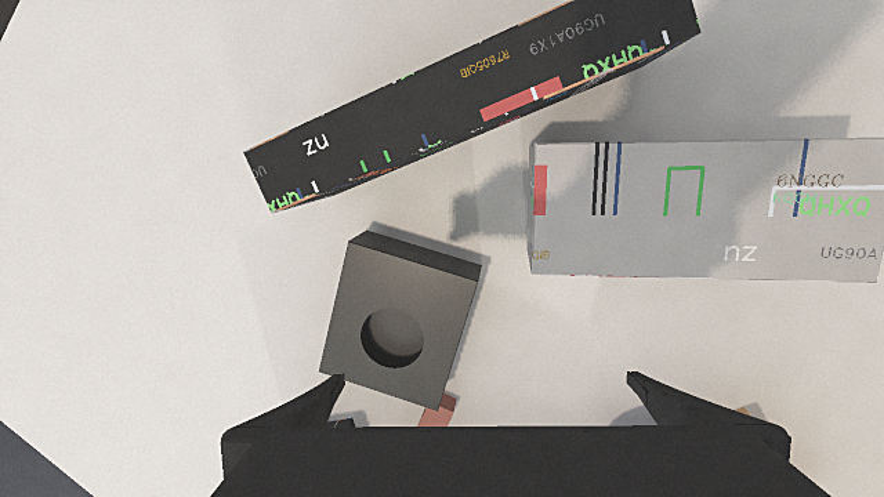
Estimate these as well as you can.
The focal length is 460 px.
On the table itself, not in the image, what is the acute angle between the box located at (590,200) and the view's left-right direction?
around 1°
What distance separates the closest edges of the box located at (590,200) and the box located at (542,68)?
around 1.5 cm
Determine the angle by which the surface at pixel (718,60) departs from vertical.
around 90°
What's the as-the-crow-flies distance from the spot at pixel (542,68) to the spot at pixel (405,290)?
around 13.3 cm
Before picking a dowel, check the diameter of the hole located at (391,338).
around 3.7 cm
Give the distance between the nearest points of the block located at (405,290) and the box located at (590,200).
around 2.9 cm
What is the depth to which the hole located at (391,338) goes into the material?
around 1.3 cm
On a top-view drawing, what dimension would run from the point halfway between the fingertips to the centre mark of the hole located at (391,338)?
around 6.4 cm
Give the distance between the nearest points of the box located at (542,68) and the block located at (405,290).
around 2.7 cm
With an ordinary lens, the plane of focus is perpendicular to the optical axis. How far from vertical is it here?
around 75°
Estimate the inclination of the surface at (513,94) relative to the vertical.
around 90°
